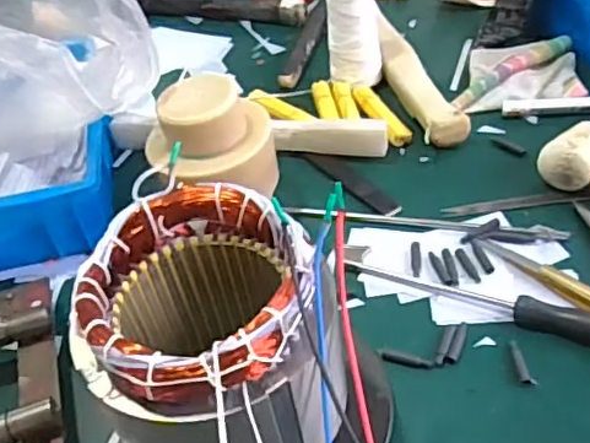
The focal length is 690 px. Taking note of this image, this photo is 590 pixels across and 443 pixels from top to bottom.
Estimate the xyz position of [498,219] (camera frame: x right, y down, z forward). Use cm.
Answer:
(18.4, -0.1, 61.5)

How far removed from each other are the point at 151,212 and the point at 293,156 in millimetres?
319

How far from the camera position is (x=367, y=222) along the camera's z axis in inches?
25.84

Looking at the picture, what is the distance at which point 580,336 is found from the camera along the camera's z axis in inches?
20.44

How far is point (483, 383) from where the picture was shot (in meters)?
0.510

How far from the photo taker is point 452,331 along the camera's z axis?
0.544 metres

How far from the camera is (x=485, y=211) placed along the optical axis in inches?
24.89

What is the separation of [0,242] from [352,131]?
0.351 meters

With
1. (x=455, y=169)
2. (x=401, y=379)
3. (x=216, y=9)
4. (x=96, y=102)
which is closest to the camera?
(x=401, y=379)

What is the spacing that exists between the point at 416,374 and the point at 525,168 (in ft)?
0.884

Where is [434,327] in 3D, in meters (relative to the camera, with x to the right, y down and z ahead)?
(0.114, 0.086, 0.550)

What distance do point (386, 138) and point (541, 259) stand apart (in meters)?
0.204

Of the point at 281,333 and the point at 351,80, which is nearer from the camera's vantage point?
the point at 281,333

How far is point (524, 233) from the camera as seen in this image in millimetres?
608

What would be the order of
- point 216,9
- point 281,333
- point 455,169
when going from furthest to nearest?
1. point 216,9
2. point 455,169
3. point 281,333

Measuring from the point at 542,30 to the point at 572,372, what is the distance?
0.471 meters

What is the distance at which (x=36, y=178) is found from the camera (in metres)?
0.651

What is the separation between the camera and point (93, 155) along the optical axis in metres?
0.635

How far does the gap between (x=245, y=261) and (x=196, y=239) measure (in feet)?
0.127

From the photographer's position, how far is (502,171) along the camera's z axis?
0.684 meters

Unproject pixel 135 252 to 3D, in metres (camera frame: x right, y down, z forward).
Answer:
(-0.099, 0.020, 0.436)

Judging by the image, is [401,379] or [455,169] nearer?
[401,379]

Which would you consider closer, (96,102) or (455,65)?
(96,102)
